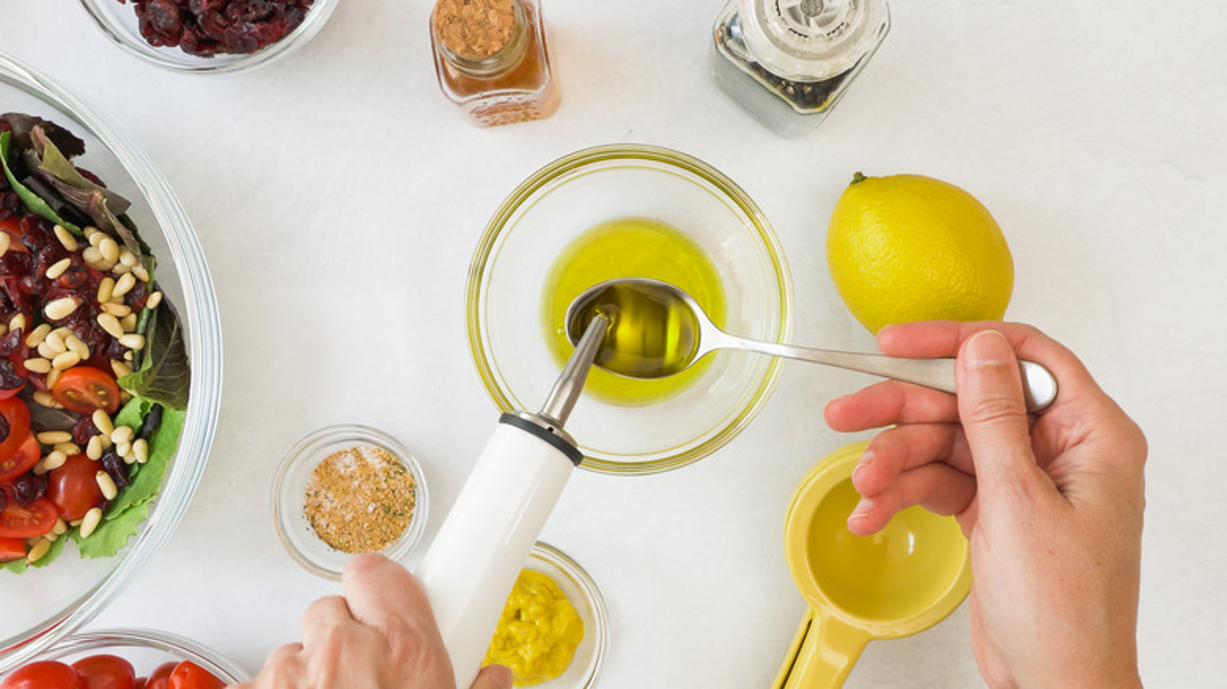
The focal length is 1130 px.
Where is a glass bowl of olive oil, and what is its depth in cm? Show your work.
Location: (619, 243)
Opposite edges: (527, 180), (741, 428)
Size in the image = √((741 − 527)² + (428 − 180)²) = 328 px
Actual size ≈ 12.6 cm
Depth = focal length × actual size ÷ size in the image = 1130 × 12.6 ÷ 328 = 43.4 cm
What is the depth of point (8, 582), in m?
0.44
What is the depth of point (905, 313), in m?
0.41
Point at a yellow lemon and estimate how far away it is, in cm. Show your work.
Location: (917, 252)
Opposite edges: (829, 227), (1013, 282)
Size in the image = √((1013 − 829)² + (282 − 227)²) = 192 px
Actual size ≈ 6.9 cm
Depth = focal length × actual size ÷ size in the image = 1130 × 6.9 ÷ 192 = 40.6 cm
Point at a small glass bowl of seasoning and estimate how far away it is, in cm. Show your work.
Location: (348, 499)
Opposite edges: (272, 515), (423, 482)
Size in the image = √((423 − 272)² + (515 − 482)²) = 155 px
Actual size ≈ 6.2 cm
Depth = focal length × actual size ÷ size in the image = 1130 × 6.2 ÷ 155 = 45.2 cm
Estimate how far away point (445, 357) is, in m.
0.46
